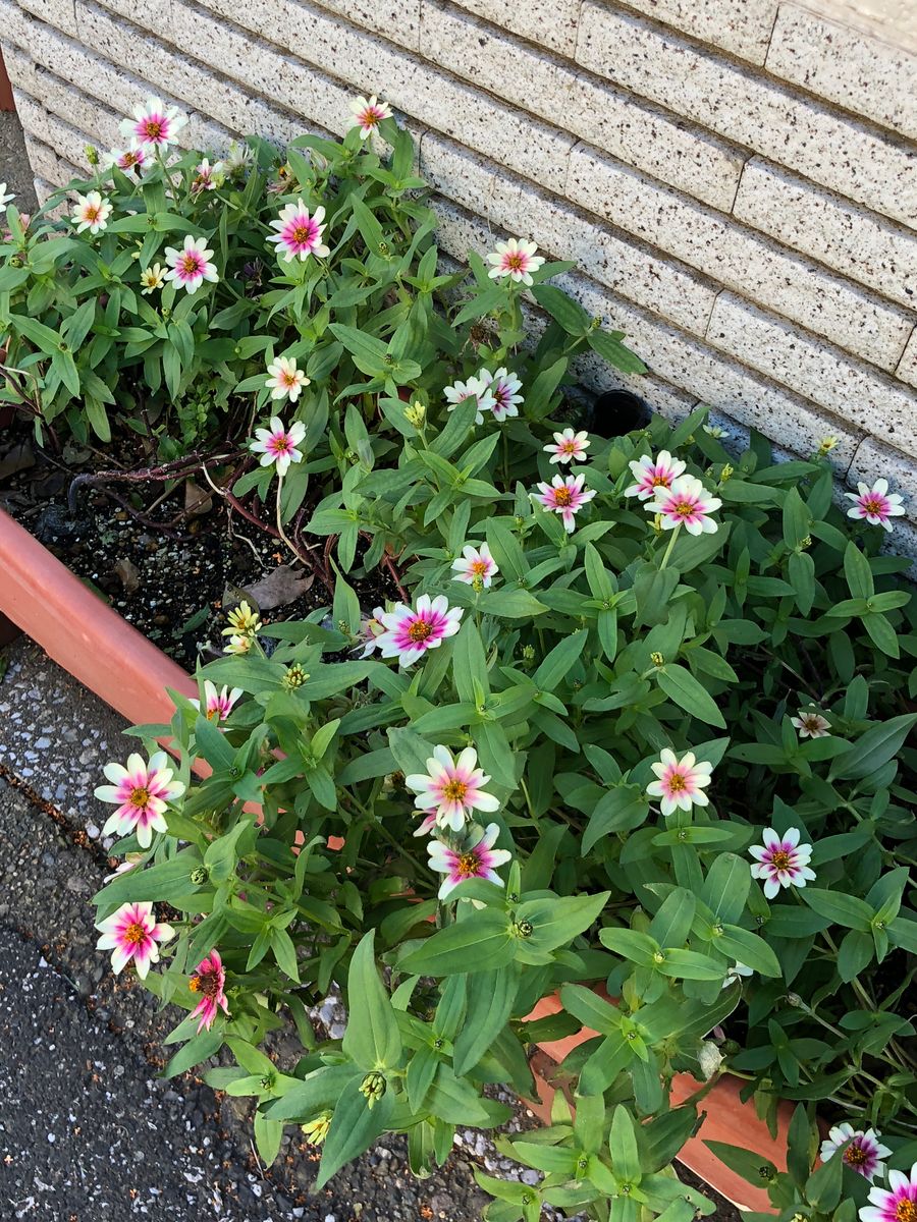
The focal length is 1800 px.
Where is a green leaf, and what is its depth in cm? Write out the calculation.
Position in the image: (369, 1012)
Edge pixels: (362, 937), (375, 1068)
Size in pixels = √((375 - 362)² + (1068 - 937)²) = 132 px
Actual size ≈ 5.9 cm
Depth = focal length · actual size / size in pixels = 1800 · 5.9 / 132 = 80.5 cm
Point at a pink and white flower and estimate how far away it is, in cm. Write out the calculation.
Position in the image: (140, 795)
Edge pixels: (126, 835), (157, 752)
Size in pixels = √((157 - 126)² + (835 - 752)²) = 89 px
Actual size ≈ 4.3 cm
Depth = focal length · actual size / size in pixels = 1800 · 4.3 / 89 = 87.0 cm
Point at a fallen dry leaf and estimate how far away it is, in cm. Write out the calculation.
Position in the image: (279, 588)
Edge pixels: (249, 598), (314, 574)
Size in pixels = √((314 - 249)² + (598 - 574)²) = 69 px
Actual size ≈ 4.7 cm
Depth = focal length · actual size / size in pixels = 1800 · 4.7 / 69 = 122.6 cm
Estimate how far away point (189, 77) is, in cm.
130.4
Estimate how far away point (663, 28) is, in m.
1.003
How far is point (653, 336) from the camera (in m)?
1.127
